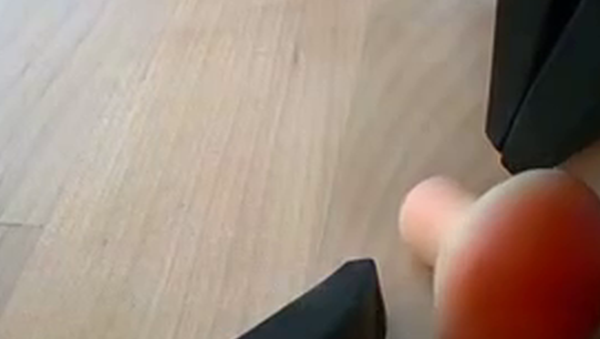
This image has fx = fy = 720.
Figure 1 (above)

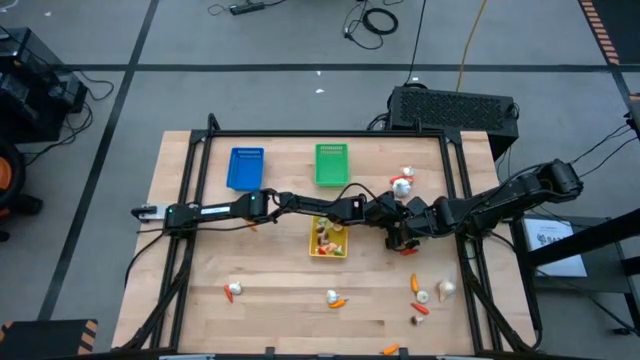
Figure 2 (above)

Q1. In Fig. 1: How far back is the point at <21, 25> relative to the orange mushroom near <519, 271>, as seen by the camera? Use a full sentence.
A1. The range offset of the point at <21, 25> beyond the orange mushroom near <519, 271> is 86 mm.

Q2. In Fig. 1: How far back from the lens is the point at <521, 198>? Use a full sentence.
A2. The camera sees the point at <521, 198> at a depth of 85 mm.

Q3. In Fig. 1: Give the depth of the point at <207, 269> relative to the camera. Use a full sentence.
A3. In camera coordinates, the point at <207, 269> has a depth of 118 mm.

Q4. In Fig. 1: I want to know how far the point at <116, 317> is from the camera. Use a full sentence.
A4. Along the camera's viewing axis, the point at <116, 317> is 116 mm out.

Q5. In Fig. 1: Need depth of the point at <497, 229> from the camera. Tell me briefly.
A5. The depth of the point at <497, 229> is 84 mm.

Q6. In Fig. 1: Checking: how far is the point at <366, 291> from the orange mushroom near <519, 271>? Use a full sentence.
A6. Between the point at <366, 291> and the orange mushroom near <519, 271>, the distance is 22 mm.

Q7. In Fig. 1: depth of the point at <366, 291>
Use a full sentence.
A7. The camera's distance to the point at <366, 291> comes out to 95 mm.

